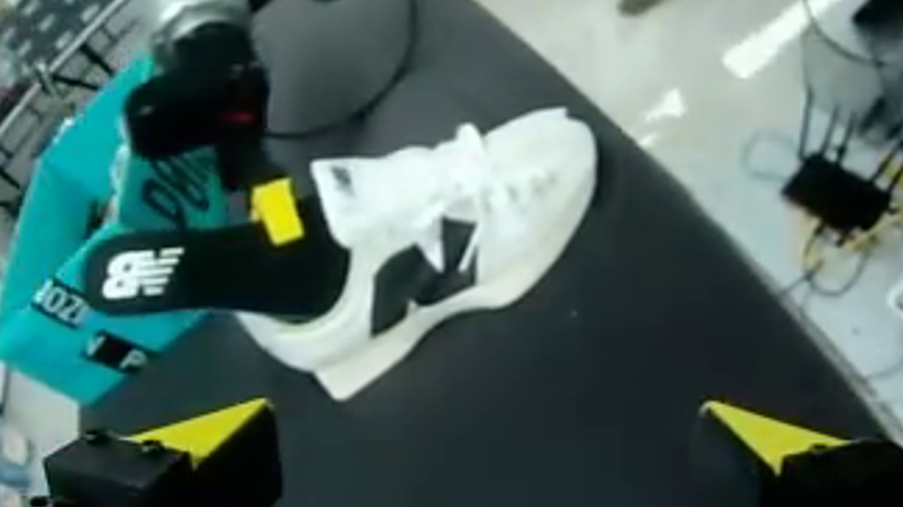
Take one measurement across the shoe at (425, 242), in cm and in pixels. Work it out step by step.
True size ≈ 13.0 cm
Edges: (377, 159), (466, 314)
Size in pixels = √((466 − 377)² + (314 − 159)²) = 179 px
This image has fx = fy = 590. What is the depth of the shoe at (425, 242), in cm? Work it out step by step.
Distance = focal length × true size ÷ size in pixels = 590 × 13.0 ÷ 179 = 42.8 cm
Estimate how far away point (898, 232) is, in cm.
88.4
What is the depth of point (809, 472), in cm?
6.8
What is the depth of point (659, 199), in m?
0.421
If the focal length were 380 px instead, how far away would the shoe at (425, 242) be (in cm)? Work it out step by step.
Distance = focal length × true size ÷ size in pixels = 380 × 13.0 ÷ 179 = 27.6 cm
